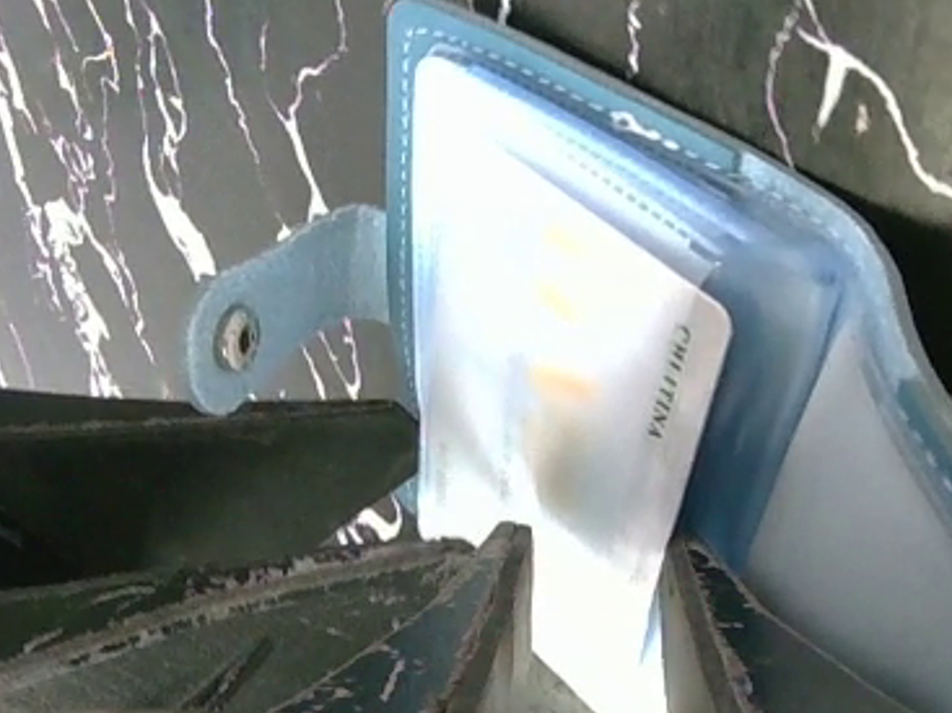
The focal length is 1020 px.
Q: Which way in the frame, right or left, does the card holder located at <914, 514> need to be nudged to align with the gripper?
A: Left.
Q: To bring the card holder located at <914, 514> to the credit card located at <551, 359>, should the robot move it toward the left or the right side of the image?
A: Left.
Q: In image coordinates, must the card holder located at <914, 514> move up or down to reach the credit card located at <551, 359>?
A: Up.
